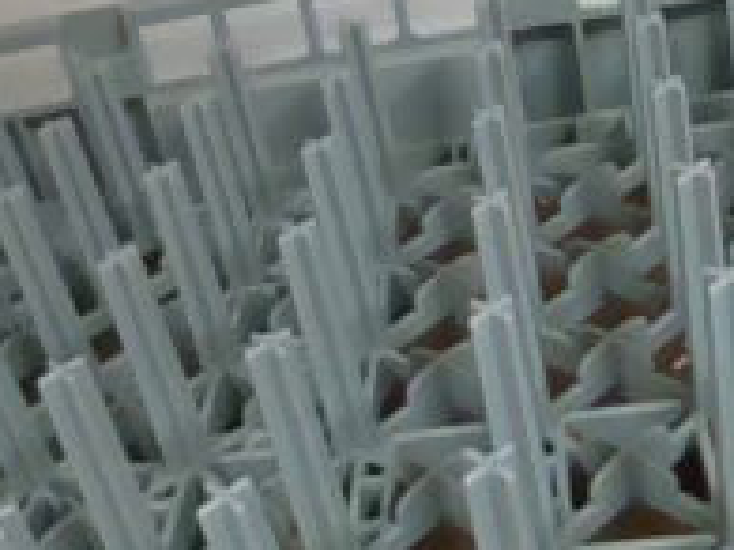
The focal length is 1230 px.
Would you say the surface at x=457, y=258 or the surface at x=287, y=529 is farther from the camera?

the surface at x=457, y=258

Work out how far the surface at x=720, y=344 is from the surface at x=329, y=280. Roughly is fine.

15cm

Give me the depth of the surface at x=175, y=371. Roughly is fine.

37cm

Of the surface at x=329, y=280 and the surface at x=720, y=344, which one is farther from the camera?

the surface at x=329, y=280

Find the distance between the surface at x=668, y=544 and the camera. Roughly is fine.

31cm

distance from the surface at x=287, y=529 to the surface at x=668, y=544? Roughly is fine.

10cm

